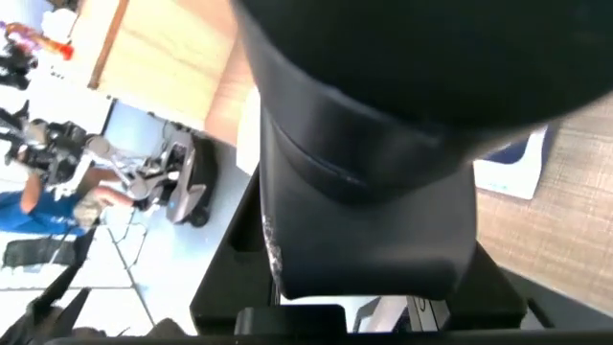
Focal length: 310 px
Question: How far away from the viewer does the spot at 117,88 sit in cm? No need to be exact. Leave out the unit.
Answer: 70

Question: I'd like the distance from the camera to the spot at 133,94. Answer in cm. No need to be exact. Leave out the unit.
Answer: 72

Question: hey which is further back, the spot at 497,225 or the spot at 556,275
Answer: spot at 497,225

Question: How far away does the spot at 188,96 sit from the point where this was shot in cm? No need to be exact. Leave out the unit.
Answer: 78

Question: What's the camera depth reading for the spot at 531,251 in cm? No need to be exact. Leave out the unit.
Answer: 27

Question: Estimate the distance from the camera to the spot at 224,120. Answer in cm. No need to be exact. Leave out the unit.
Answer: 79

